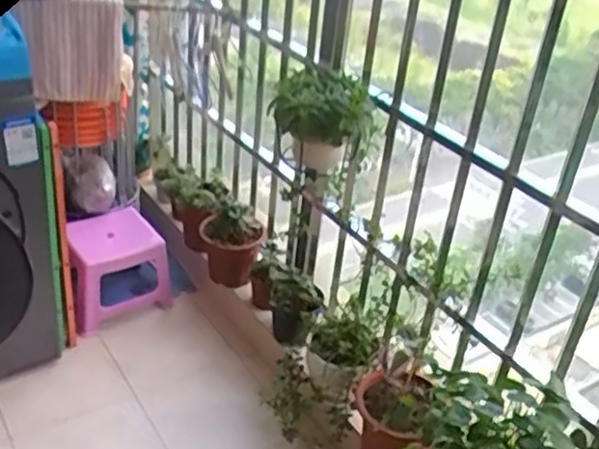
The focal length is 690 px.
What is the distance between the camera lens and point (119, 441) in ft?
5.28

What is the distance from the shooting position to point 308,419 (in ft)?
5.28

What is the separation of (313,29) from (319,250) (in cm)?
55.3

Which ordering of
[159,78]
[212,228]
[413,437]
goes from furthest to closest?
[159,78] > [212,228] > [413,437]

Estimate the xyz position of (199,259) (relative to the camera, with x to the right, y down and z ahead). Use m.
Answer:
(-0.304, 0.107, 2.103)

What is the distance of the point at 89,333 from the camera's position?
6.133ft

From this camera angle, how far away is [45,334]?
1720 millimetres

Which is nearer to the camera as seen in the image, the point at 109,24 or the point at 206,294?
the point at 109,24

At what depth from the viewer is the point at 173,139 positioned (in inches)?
92.29

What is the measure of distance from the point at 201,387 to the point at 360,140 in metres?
0.75

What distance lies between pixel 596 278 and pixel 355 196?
0.54 meters

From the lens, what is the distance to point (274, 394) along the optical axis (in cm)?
166.4

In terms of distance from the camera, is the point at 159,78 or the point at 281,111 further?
the point at 159,78

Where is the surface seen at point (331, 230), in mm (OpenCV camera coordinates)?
(79, 15, 1715)

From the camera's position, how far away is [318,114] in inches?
52.72

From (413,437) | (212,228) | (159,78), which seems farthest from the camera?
(159,78)

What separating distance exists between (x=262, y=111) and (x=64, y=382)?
0.84 meters

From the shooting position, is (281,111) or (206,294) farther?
(206,294)

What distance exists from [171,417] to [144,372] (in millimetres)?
169

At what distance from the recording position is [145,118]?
240.3cm

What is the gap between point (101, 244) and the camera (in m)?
1.90

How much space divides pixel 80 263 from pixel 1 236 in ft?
1.27

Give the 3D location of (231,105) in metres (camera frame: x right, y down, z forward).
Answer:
(-0.186, -0.324, 1.885)
